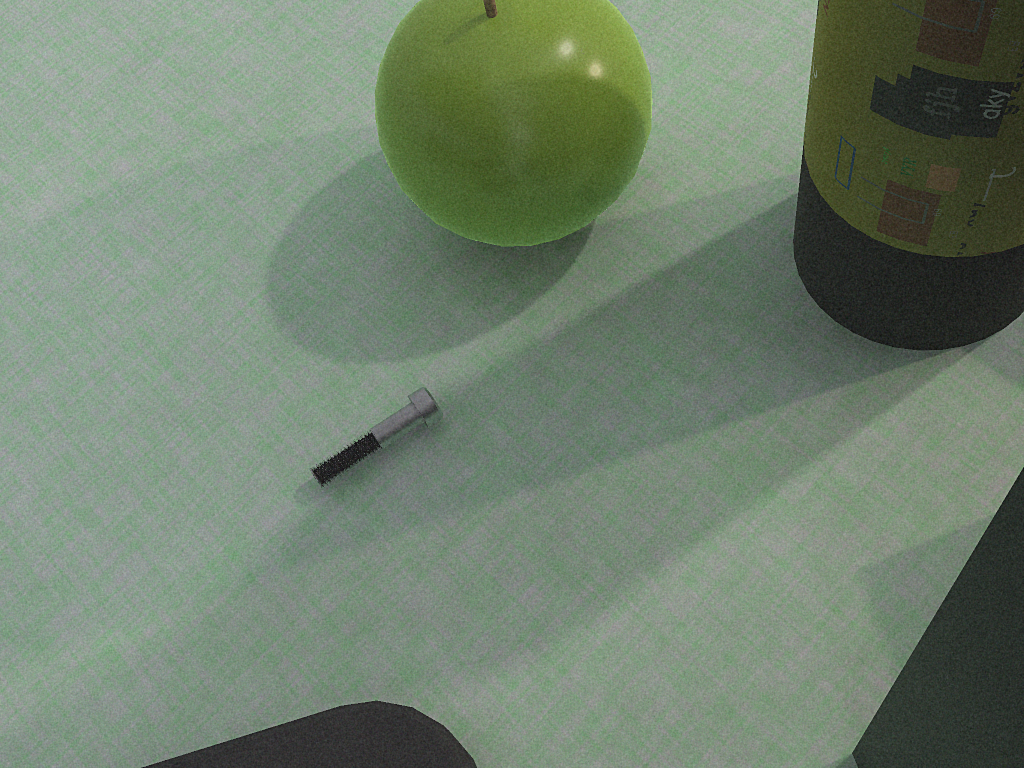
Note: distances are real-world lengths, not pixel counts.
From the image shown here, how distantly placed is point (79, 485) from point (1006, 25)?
232 mm

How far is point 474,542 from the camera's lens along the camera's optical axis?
0.874 feet

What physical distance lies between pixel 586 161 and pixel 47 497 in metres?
0.159

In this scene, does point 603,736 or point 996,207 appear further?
point 603,736

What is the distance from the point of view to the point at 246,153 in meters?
0.333

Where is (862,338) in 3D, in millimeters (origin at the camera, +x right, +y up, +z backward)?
(84, 11, -275)

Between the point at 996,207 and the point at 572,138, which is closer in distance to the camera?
the point at 996,207

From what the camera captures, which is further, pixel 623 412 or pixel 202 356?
pixel 202 356

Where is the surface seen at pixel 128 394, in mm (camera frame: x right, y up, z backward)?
(-101, -3, -301)

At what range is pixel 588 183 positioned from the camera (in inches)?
10.40

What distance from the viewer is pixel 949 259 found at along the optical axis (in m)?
0.237

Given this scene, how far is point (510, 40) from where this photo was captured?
25.3 cm

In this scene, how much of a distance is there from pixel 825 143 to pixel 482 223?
3.17 inches

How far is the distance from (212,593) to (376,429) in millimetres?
54

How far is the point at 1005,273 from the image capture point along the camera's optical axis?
0.244 metres

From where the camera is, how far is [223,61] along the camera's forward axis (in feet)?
1.154

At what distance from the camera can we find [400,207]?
0.315m

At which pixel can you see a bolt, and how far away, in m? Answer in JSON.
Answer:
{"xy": [382, 434], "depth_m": 0.275}
